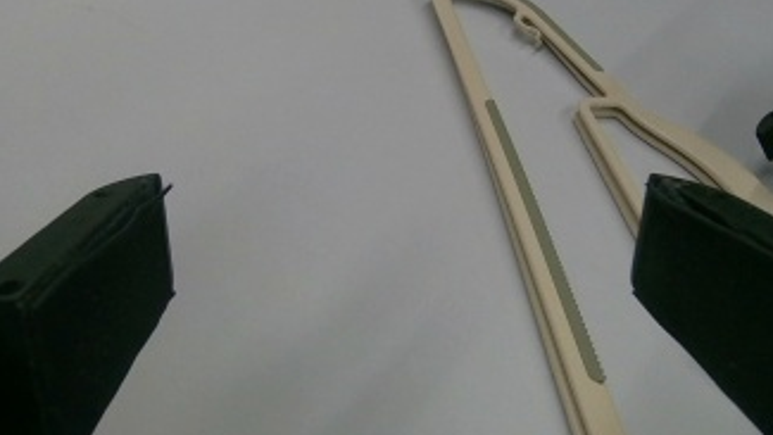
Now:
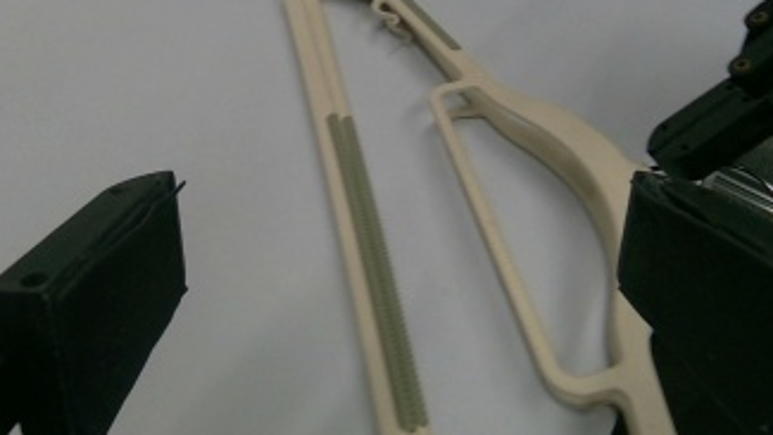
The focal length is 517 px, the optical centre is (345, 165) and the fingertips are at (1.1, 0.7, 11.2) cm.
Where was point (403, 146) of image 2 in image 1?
[555, 150]
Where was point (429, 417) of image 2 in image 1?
[605, 375]
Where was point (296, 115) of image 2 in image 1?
[447, 110]
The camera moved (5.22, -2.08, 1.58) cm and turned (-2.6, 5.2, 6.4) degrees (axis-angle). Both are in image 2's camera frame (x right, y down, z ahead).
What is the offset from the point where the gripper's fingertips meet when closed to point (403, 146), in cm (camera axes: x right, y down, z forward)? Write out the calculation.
Match in image 1: (555, 150)
Lens distortion: small
Without the rotation = (555, 150) rotated by (2.6, -5.2, -6.4) degrees = (499, 107)
Parallax in x = 499 - 403 = 96 px
Pixels from centre = 499 - 345 = 154 px
Depth = (focal length × move right - pixels from centre × move ahead) / parallax = (517 × 5.22 - 154 × 1.58) / 96 = (2698.74 - 243.32) / 96 = 2455.42 / 96 = 25.6 cm
Right of the camera = (x - centre x) × depth / focal length = (403 - 345) × 25.6 / 517 = 2.9 cm
Down from the camera = (y - centre y) × depth / focal length = (146 - 165) × 25.6 / 517 = -0.9 cm
Offset = (right, down, depth) - fingertips = (2.9, -0.9, 25.6) - (1.1, 0.7, 11.2) = (1.8, -1.6, 14.4) cm
Between the fingers? no
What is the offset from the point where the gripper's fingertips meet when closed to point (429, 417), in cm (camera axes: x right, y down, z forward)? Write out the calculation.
Match in image 1: (605, 375)
Lens distortion: small
Without the rotation = (605, 375) rotated by (2.6, -5.2, -6.4) degrees = (564, 314)
Parallax in x = 564 - 429 = 135 px
Pixels from centre = 564 - 345 = 219 px
Depth = (focal length × move right - pixels from centre × move ahead) / parallax = (517 × 5.22 - 219 × 1.58) / 135 = (2698.74 - 346.02) / 135 = 2352.72 / 135 = 17.4 cm
Right of the camera = (x - centre x) × depth / focal length = (429 - 345) × 17.4 / 517 = 2.8 cm
Down from the camera = (y - centre y) × depth / focal length = (417 - 165) × 17.4 / 517 = 8.5 cm
Offset = (right, down, depth) - fingertips = (2.8, 8.5, 17.4) - (1.1, 0.7, 11.2) = (1.7, 7.8, 6.2) cm
Between the fingers? no
